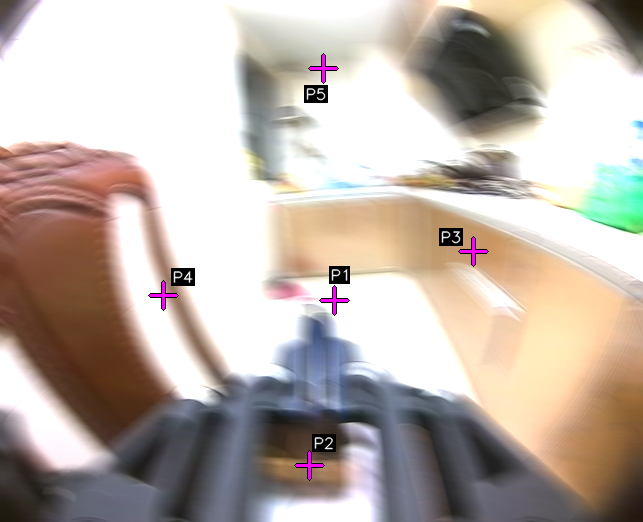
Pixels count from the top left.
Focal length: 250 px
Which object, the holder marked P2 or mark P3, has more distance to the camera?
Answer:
Mark P3.
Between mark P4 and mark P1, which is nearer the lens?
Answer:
Mark P4.
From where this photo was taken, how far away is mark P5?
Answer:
~7ft.
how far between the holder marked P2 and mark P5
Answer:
~10ft.
